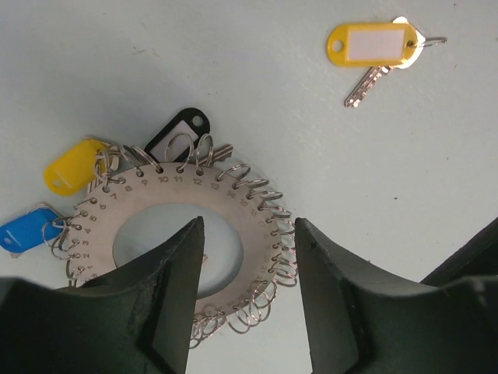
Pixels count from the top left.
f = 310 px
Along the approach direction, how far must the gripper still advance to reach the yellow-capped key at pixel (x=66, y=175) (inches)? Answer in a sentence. In the gripper's forward direction, the gap from the tips to the yellow-capped key at pixel (x=66, y=175) measures 1.8 in.
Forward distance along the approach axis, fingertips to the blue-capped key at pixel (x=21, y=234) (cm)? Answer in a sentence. The remaining forward travel before the fingers are even with the blue-capped key at pixel (x=21, y=234) is 2.5 cm.
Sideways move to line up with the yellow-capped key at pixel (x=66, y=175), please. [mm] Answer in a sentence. Lining my fingers up with the yellow-capped key at pixel (x=66, y=175) takes a sideways move of 114 mm left.
